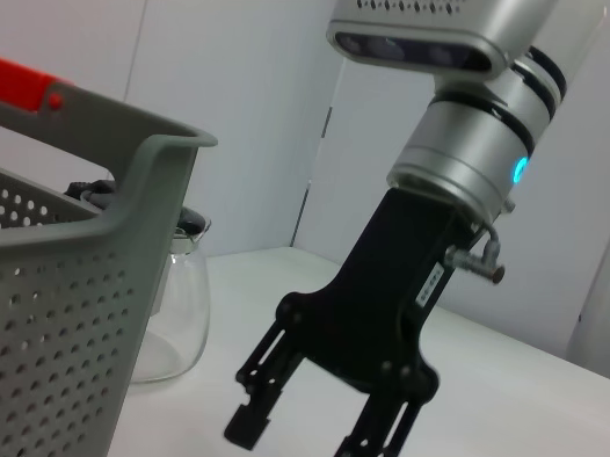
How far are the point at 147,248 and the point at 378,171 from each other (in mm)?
682

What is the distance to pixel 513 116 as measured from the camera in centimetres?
34.2

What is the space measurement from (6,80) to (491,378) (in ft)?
1.747

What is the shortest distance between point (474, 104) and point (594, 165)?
1.943 ft

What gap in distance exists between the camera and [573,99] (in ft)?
2.870

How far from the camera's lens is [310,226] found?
1025 millimetres

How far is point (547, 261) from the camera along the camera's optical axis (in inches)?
35.46

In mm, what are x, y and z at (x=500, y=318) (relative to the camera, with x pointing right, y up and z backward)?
(257, -118, -929)

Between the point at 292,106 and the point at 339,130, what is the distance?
11.1 centimetres

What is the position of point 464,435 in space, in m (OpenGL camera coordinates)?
(0.129, -0.168, -0.573)

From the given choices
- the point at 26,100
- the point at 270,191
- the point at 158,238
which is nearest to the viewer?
the point at 158,238

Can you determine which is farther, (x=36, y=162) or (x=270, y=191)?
(x=270, y=191)

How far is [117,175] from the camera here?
1.281 feet

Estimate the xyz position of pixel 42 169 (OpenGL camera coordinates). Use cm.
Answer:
(-22.0, 4.9, -59.8)

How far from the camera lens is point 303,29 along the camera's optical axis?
868mm

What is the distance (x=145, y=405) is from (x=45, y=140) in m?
0.185

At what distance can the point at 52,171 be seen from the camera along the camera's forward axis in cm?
60.8

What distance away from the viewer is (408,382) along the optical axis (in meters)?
0.329

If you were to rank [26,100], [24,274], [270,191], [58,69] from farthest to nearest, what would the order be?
[270,191]
[58,69]
[26,100]
[24,274]

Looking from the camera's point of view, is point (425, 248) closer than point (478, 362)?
Yes

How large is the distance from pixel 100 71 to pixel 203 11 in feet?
0.461

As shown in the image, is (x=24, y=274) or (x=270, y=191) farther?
(x=270, y=191)

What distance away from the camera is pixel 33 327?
26.8 centimetres
